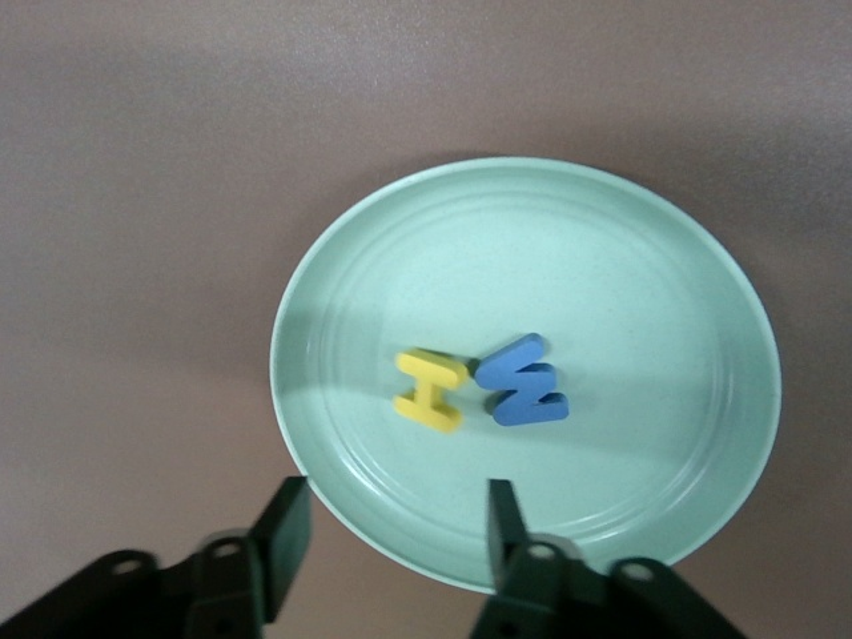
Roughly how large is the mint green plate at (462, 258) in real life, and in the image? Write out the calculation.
Physical size ≈ 19.6 cm
Edges: (274, 406), (770, 330)
Apparent size = sqrt((770 - 274)^2 + (406 - 330)^2) = 502 px
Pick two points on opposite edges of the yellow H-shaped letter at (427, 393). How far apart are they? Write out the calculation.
Physical size ≈ 3.2 cm
Edges: (423, 423), (434, 355)
Apparent size = sqrt((434 - 423)^2 + (423 - 355)^2) = 69 px
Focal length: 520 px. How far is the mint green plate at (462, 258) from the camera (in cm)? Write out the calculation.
Distance from the camera = focal length * physical size / apparent size = 520 * 19.6 / 502 = 20.3 cm
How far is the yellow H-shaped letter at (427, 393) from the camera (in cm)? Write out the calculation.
Distance from the camera = focal length * physical size / apparent size = 520 * 3.2 / 69 = 24.1 cm
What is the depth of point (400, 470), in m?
0.256
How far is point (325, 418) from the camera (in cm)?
24.4
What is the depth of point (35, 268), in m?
0.260
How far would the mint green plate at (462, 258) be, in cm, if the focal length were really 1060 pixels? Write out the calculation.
Distance from the camera = focal length * physical size / apparent size = 1060 * 19.6 / 502 = 41.4 cm
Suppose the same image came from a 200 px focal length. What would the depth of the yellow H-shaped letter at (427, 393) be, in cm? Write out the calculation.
Distance from the camera = focal length * physical size / apparent size = 200 * 3.2 / 69 = 9.3 cm
